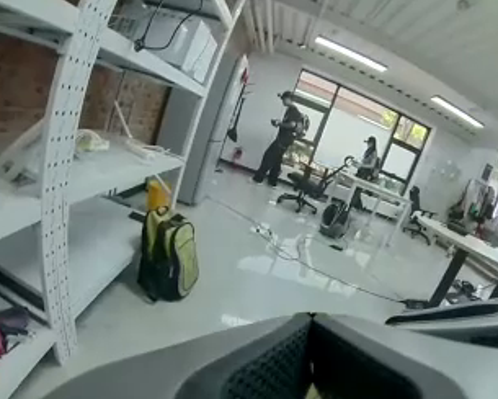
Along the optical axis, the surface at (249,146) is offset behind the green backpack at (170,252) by 3.46 m.
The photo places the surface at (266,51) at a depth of 4.21 m.
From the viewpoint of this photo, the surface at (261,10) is 2.97 m away.
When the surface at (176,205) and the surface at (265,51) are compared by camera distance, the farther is the surface at (265,51).
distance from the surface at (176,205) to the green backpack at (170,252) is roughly 1.29 m
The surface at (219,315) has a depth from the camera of 1.21 m.
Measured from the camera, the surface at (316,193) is 3.60 m away.
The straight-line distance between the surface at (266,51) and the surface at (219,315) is 4.50 m.
